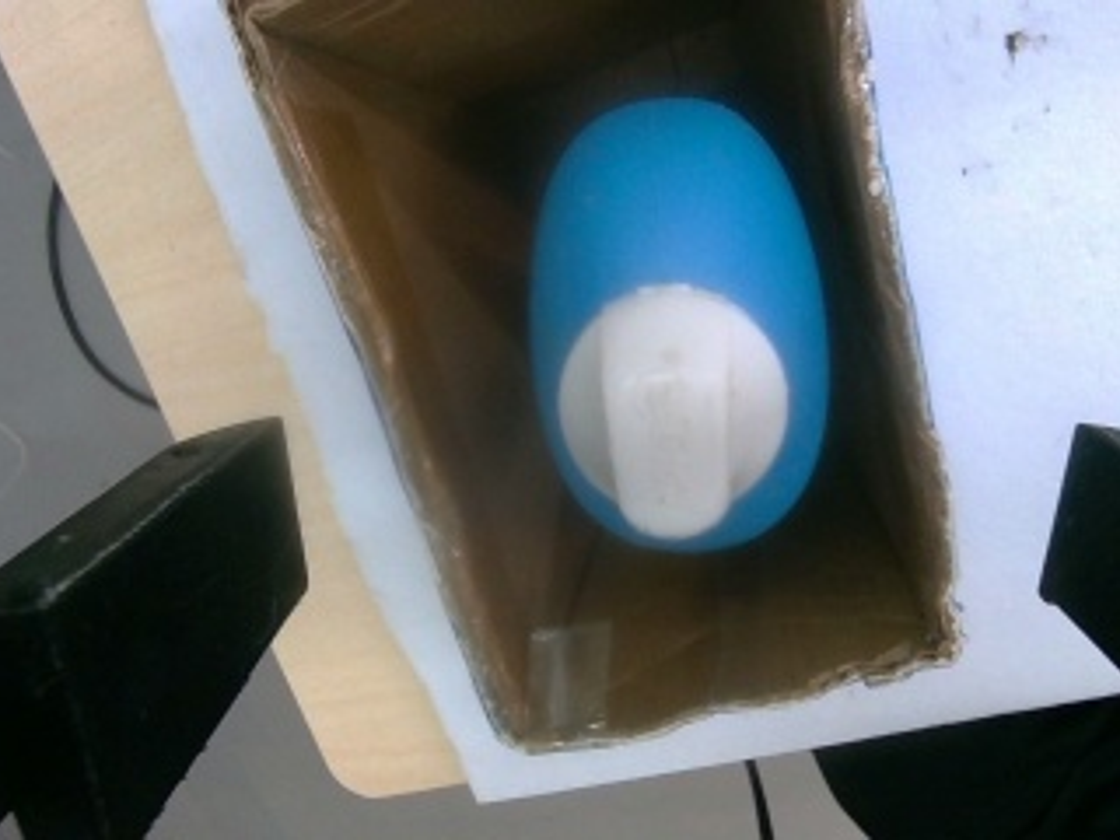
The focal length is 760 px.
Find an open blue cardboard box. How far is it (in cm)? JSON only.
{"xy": [586, 684], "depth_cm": 17.1}
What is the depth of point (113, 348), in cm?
111.5
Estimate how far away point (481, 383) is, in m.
0.194
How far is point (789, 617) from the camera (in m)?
0.176
